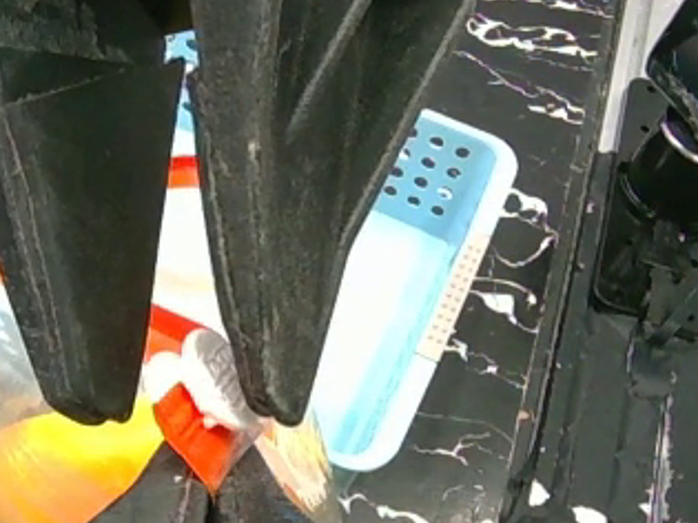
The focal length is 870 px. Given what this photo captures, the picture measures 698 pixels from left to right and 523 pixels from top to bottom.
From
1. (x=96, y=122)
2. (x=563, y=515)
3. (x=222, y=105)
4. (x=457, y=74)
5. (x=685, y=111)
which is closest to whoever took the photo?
(x=222, y=105)

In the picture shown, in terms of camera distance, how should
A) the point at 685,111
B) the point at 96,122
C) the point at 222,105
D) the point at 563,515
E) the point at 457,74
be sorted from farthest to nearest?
1. the point at 457,74
2. the point at 685,111
3. the point at 563,515
4. the point at 96,122
5. the point at 222,105

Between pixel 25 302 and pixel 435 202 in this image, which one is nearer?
pixel 25 302

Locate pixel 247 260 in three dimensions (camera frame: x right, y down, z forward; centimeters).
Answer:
(-1.2, 0.0, 10.6)

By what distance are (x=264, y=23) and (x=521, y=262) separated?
1.491 feet

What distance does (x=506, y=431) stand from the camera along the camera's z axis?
0.471 m

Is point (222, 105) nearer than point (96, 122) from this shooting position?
Yes

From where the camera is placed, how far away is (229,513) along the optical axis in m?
0.099

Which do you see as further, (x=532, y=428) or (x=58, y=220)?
(x=532, y=428)

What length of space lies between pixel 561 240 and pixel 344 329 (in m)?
0.157

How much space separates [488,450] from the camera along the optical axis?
462mm

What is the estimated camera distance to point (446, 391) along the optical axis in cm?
47.8

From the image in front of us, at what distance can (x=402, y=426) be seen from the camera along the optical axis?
36.5cm

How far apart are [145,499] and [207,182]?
0.039m

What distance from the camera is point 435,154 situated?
49.1 centimetres

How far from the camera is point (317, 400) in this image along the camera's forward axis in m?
0.455

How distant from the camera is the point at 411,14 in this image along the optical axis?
142 millimetres

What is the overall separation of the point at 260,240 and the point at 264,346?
0.044 feet

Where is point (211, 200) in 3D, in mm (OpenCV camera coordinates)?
(-17, -7, 106)

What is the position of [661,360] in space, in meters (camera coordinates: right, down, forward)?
(0.174, 0.057, 0.514)

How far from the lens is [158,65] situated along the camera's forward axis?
5.66 inches

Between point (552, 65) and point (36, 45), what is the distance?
57.6 centimetres

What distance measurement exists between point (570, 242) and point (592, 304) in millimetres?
46
